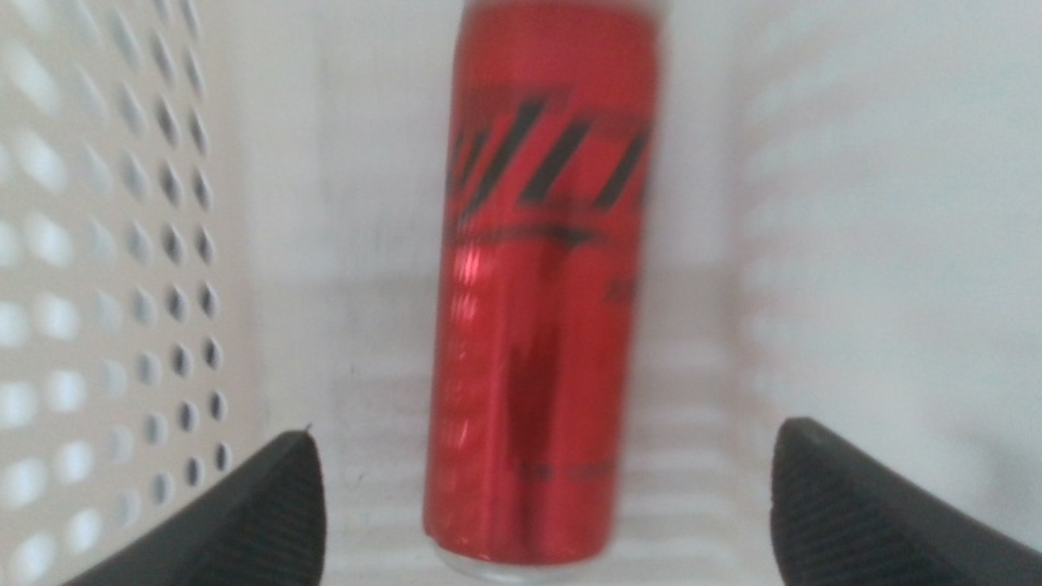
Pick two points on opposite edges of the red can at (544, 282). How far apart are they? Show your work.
Real size ≈ 5.1 cm
Edges: (441, 276), (634, 289)
Size in pixels = √((634 − 441)² + (289 − 276)²) = 193 px
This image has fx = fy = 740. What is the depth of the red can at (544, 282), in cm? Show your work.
Depth = focal length × real size / size in pixels = 740 × 5.1 / 193 = 19.6 cm
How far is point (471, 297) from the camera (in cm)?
18.5
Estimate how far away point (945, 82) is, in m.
0.245
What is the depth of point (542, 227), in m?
0.180
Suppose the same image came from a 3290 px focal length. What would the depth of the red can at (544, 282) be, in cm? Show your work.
Depth = focal length × real size / size in pixels = 3290 × 5.1 / 193 = 86.9 cm
